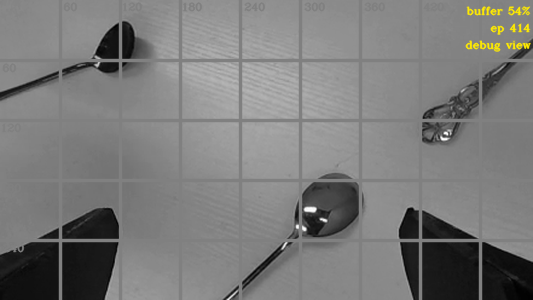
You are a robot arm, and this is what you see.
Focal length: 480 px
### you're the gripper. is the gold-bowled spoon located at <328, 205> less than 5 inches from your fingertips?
no

